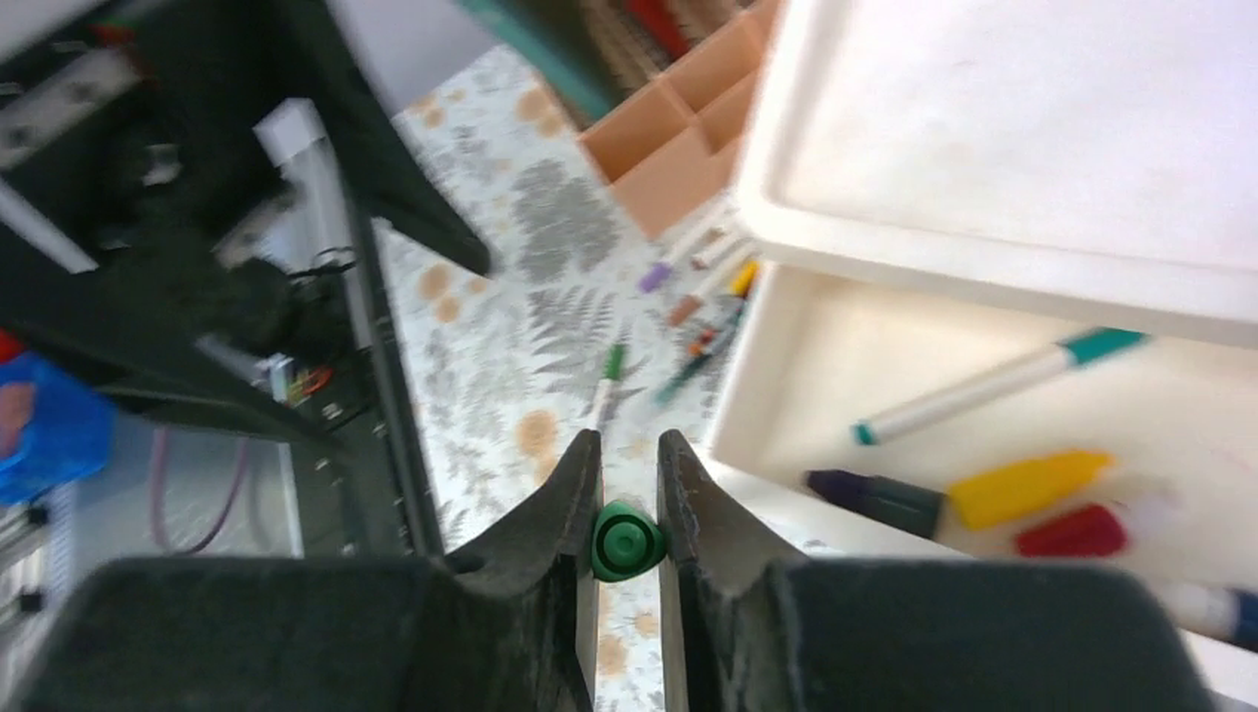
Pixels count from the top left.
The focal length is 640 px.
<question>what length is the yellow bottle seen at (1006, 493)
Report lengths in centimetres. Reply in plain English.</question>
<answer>The actual length of the yellow bottle seen at (1006, 493) is close to 6.2 cm.</answer>
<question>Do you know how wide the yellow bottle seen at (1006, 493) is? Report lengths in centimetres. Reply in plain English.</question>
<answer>For the yellow bottle seen at (1006, 493), the width is 1.9 cm.</answer>
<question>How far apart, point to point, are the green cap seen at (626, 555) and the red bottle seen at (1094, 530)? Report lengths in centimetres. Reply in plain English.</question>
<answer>The actual distance between the green cap seen at (626, 555) and the red bottle seen at (1094, 530) is close to 22.1 cm.</answer>
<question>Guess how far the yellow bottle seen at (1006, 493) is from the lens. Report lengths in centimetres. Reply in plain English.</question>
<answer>The yellow bottle seen at (1006, 493) has a depth from the camera of 25.7 cm.</answer>
